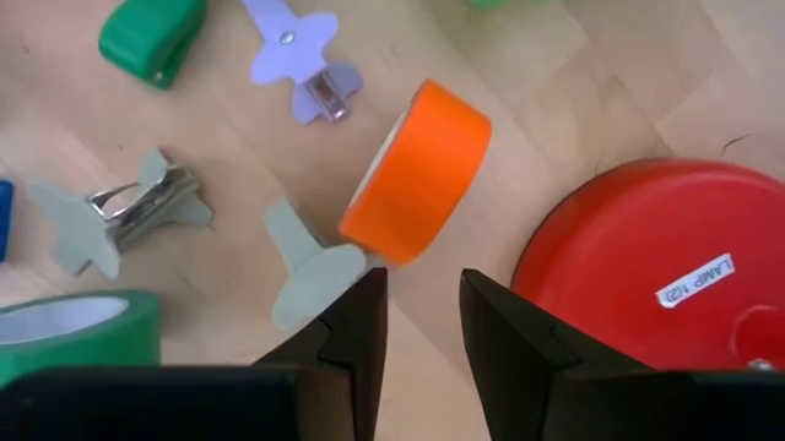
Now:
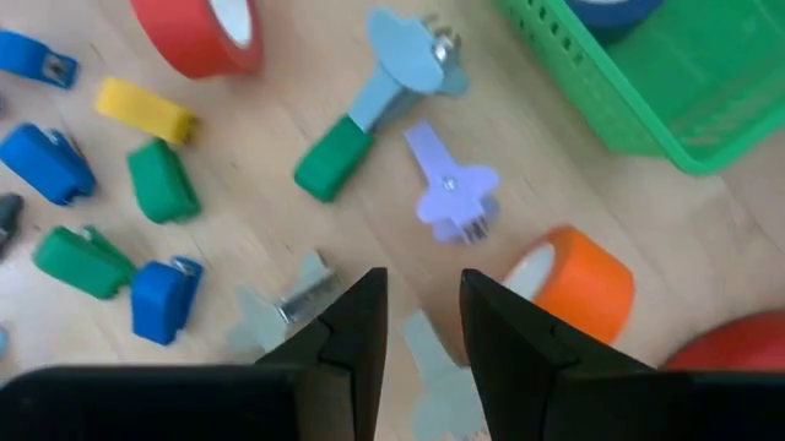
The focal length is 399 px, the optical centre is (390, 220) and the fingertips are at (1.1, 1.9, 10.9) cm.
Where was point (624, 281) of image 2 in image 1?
[481, 126]
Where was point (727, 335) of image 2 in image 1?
[593, 188]
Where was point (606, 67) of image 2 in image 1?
out of view
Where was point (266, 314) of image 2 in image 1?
[77, 212]
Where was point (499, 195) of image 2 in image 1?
[361, 63]
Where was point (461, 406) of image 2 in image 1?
[324, 289]
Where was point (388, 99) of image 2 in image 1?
out of view
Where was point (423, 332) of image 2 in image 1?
[287, 220]
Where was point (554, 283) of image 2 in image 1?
[403, 132]
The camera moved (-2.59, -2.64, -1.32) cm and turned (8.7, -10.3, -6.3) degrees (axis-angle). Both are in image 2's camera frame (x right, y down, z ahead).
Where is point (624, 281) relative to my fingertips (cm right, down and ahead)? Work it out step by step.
In image 1: (481, 126)
Lens distortion: small
Corrected for the turn = (481, 126) rotated by (-8.7, 10.3, 6.3) degrees = (565, 199)
Shift in y = 199 − 281 = -82 px
Pixels from centre = 199 − 220 = -21 px
Depth = (focal length × move down − pixels from centre × move ahead) / shift = (399 × (-2.64) − (-21) × (-1.32)) / (-82) = (-1053.36 − 27.72) / (-82) = -1081.08 / (-82) = 13.2 cm
Right of the camera = (x − centre x) × depth / focal length = (624 − 390) × 13.2 / 399 = 7.7 cm
Down from the camera = (y − centre y) × depth / focal length = (281 − 220) × 13.2 / 399 = 2.0 cm
From the fingertips = (right, down, depth) − fingertips = (7.7, 2.0, 13.2) − (1.1, 1.9, 10.9) = (6.6, 0.1, 2.3) cm
Is that point where the fingertips would close? no
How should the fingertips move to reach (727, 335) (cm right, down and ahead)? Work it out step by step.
In image 1: (593, 188)
Lens distortion: small
Corrected for the turn = (593, 188) rotated by (-8.7, 10.3, 6.3) degrees = (694, 278)
Shift in y = 278 − 335 = -57 px
Pixels from centre = 278 − 220 = 58 px
Depth = (focal length × move down − pixels from centre × move ahead) / shift = (399 × (-2.64) − 58 × (-1.32)) / (-57) = (-1053.36 − (-76.56)) / (-57) = -976.8 / (-57) = 17.1 cm
Right of the camera ≈ 14.6 cm
Down from the camera ≈ 5.0 cm
From the fingertips = (right, down, depth) − fingertips = (14.6, 5.0, 17.1) − (1.1, 1.9, 10.9) = (13.5, 3.1, 6.2) cm
Is that point where the fingertips would close? no
